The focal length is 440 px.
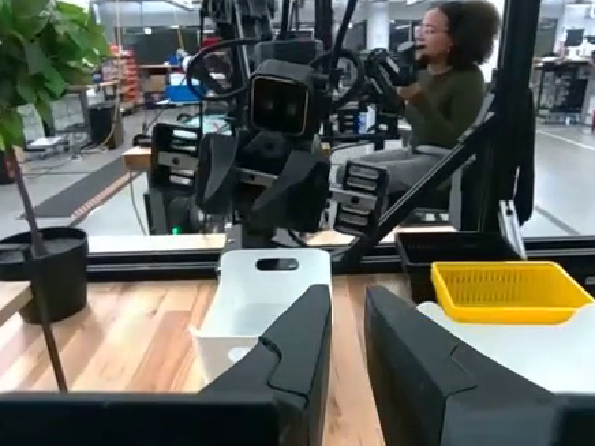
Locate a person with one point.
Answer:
(446, 75)

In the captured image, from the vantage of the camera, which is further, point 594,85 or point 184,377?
point 594,85

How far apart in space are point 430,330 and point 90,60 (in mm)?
564

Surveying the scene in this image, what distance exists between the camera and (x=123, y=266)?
70.6cm

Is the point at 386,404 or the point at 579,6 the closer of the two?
the point at 386,404

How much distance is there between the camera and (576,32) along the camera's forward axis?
4.394m

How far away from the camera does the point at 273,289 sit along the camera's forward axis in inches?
22.91

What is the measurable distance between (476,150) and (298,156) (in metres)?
0.396

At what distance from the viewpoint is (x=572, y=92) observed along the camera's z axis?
4.732 m

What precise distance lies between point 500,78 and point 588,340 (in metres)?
0.353

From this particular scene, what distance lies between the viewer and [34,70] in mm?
451

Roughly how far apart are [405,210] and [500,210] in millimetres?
138

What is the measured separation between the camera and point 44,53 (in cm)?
48.8

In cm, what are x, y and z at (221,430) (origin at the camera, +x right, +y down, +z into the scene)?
(-0.6, 1.6, 3.4)

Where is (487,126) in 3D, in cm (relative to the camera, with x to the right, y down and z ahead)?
(26.8, -13.6, 61.2)

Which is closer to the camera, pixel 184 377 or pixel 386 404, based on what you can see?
pixel 386 404

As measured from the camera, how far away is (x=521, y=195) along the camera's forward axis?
0.656 m

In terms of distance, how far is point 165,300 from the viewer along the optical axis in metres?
0.634
